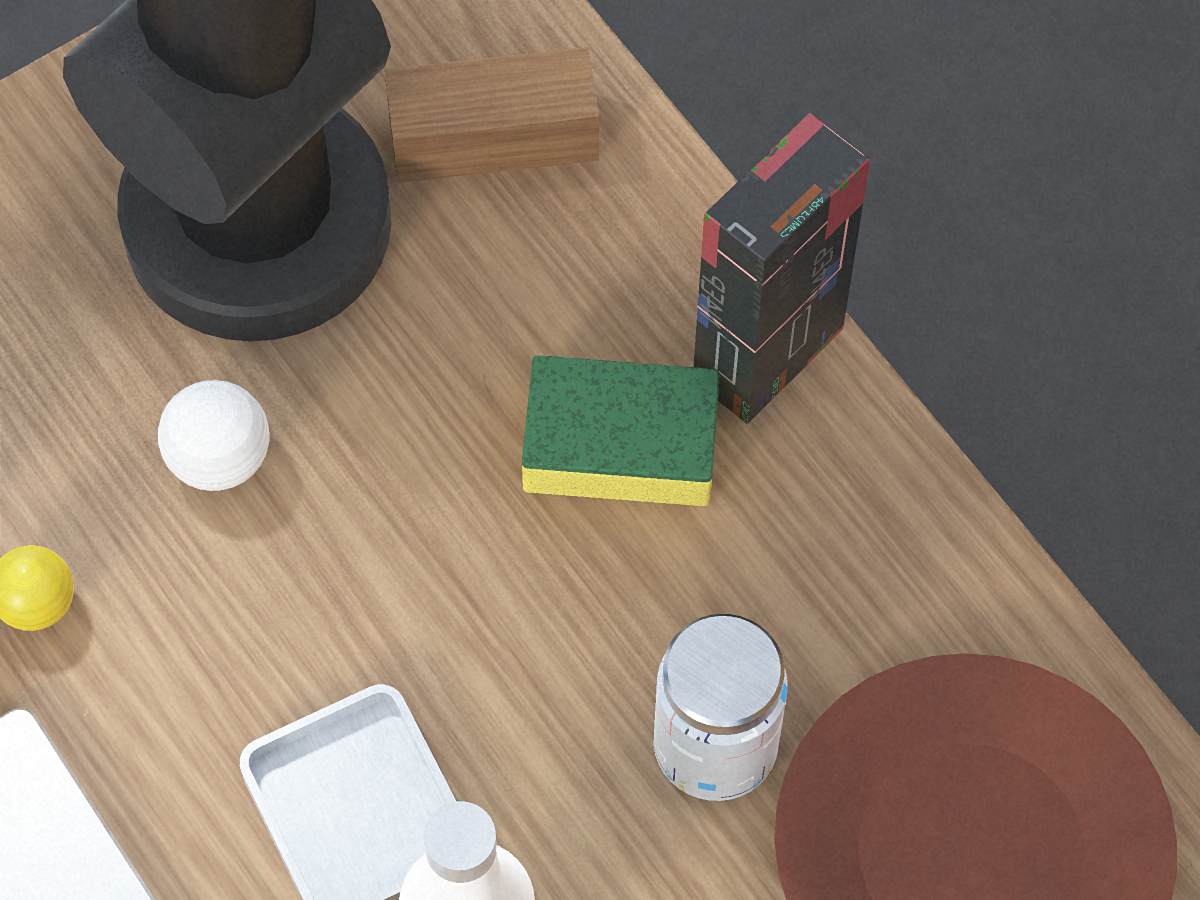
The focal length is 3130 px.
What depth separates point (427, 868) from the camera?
133.0 centimetres

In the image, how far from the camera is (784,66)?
8.412 feet

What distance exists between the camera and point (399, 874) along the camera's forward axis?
1530mm

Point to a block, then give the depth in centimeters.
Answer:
[493, 114], 167.0 centimeters

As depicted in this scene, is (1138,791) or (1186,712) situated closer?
(1138,791)

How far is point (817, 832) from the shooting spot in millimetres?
1530

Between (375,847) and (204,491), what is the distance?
21.6cm

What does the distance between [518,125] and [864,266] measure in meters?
0.85

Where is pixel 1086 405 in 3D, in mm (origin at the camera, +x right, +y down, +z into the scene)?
(377, -35, 2431)

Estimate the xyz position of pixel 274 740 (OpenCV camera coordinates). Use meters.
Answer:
(-0.161, 0.143, 1.547)

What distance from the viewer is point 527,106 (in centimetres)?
167.2

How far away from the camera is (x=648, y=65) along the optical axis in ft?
8.41

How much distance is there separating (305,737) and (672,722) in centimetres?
19.9

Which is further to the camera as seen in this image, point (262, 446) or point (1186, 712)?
point (1186, 712)

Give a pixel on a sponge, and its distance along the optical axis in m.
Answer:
[620, 430], 1.599 m

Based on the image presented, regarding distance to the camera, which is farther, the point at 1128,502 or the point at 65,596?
the point at 1128,502

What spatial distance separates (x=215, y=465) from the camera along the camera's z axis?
5.187 feet

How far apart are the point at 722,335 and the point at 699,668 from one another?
7.71 inches

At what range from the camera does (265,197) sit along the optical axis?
1.59 meters
